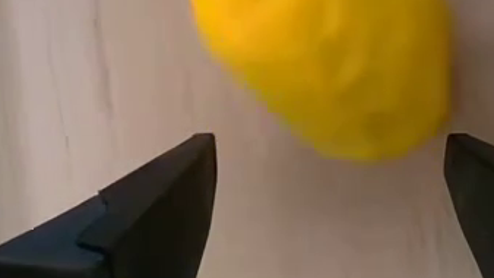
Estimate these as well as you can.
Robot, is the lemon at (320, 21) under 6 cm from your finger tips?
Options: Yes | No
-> Yes
